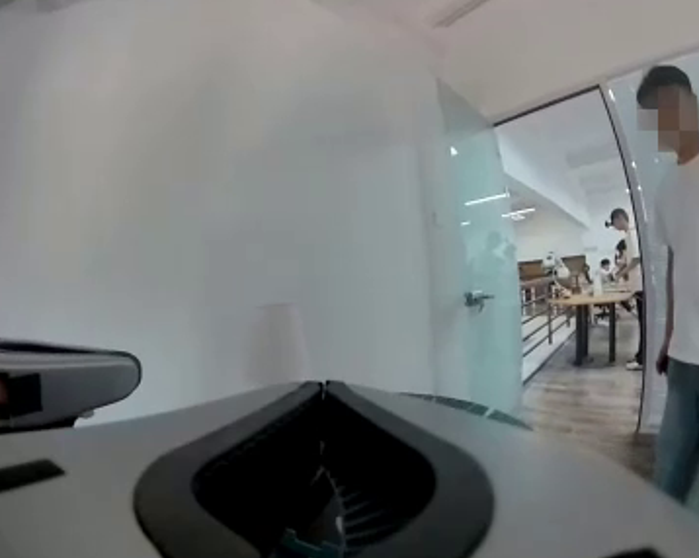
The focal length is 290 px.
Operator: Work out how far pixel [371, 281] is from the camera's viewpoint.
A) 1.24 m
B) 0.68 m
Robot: A) 1.24 m
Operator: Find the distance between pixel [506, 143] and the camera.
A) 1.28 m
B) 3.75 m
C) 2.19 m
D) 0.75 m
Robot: C) 2.19 m
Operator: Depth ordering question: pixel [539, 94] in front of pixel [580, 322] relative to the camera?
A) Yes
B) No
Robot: A) Yes
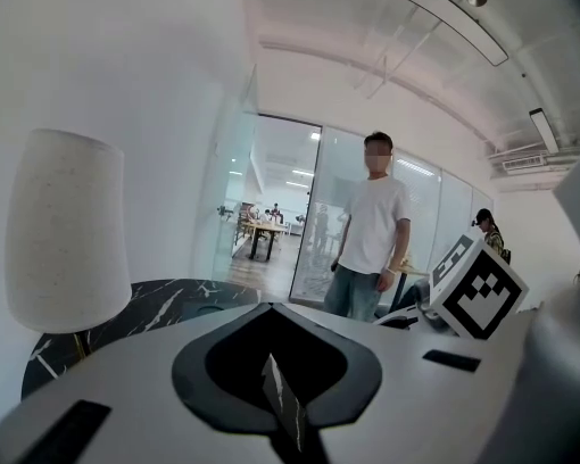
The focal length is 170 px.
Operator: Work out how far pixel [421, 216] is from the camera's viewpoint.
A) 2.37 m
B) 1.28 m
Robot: A) 2.37 m
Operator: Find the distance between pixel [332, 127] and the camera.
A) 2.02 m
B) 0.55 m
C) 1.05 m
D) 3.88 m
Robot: A) 2.02 m
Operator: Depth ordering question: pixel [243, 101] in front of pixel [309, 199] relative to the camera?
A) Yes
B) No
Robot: A) Yes
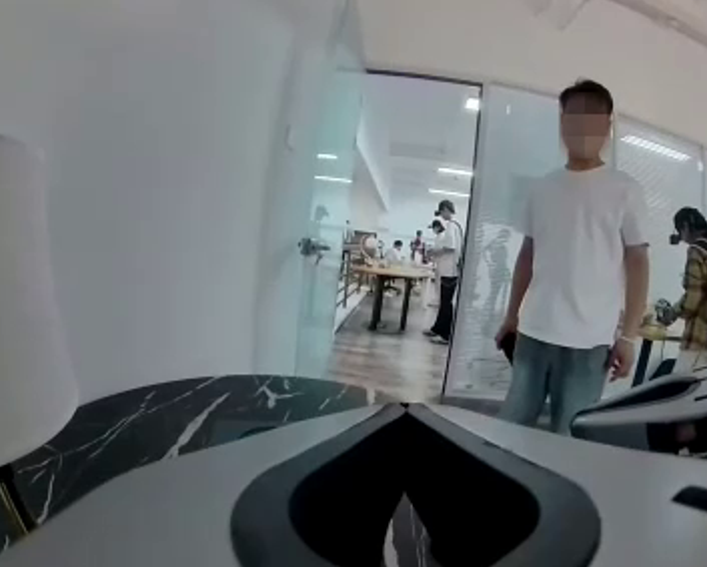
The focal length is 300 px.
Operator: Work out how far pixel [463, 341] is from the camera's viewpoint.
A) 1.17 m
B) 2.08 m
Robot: B) 2.08 m
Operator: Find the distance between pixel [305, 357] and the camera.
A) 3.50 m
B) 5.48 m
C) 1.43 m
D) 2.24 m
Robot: C) 1.43 m
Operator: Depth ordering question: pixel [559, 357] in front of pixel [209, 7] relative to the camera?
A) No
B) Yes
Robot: A) No
